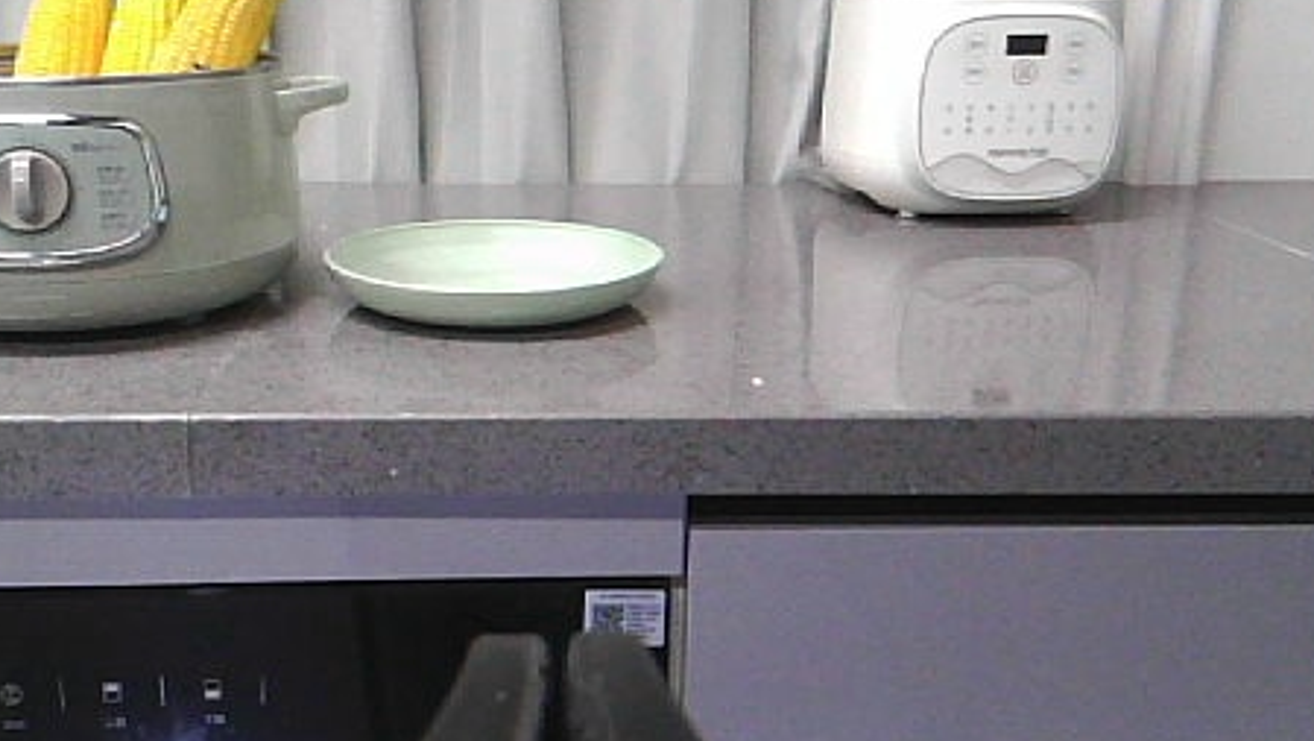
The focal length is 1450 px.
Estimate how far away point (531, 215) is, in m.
1.111
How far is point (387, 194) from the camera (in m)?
1.188
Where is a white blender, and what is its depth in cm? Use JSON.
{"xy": [975, 21], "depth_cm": 102.0}
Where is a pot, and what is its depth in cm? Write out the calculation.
Location: (7, 203)
Edge pixels: (57, 80), (57, 329)
Span in pixels = 329 - 80 = 249 px
True span ≈ 12.1 cm
Distance from the camera = focal length * true span / span in pixels = 1450 * 12.1 / 249 = 70.5 cm
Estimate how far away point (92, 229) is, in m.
0.703
